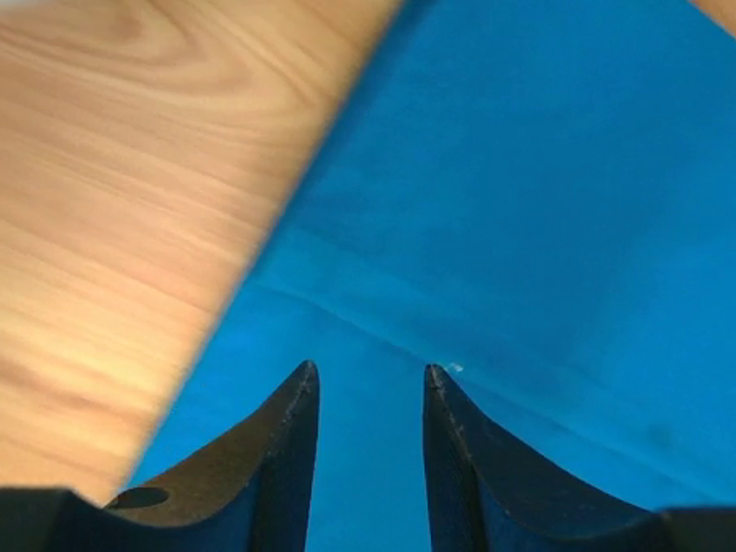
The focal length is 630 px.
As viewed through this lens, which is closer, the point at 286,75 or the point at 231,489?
the point at 231,489

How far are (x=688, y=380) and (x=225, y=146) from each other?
0.624ft

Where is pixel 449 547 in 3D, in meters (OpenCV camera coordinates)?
(0.012, 0.041, 0.094)

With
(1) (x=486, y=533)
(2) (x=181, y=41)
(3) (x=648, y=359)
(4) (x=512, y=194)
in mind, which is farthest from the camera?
(3) (x=648, y=359)

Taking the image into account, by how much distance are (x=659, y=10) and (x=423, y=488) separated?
0.609ft

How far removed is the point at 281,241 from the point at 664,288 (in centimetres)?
13.8

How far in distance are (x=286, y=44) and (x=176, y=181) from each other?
0.179ft

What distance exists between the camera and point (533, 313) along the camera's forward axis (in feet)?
0.736

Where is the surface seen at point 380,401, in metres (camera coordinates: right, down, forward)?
(0.004, 0.045, 0.227)

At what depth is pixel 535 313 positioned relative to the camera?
0.224m

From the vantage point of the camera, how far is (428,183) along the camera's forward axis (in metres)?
0.208

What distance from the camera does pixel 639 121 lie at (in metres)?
0.209

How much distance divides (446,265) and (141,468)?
0.132 meters

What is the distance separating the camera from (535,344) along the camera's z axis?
22.8 cm

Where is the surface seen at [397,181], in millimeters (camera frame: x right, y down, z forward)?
(10, -31, 207)

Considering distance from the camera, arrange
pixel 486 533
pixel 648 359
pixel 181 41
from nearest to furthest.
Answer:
pixel 486 533 → pixel 181 41 → pixel 648 359

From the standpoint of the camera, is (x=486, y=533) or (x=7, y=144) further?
(x=7, y=144)

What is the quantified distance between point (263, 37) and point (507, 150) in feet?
0.277

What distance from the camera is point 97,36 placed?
187mm

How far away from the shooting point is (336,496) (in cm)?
23.7

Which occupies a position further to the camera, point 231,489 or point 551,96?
point 551,96

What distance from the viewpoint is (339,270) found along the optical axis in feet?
0.700

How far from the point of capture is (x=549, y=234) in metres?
0.217
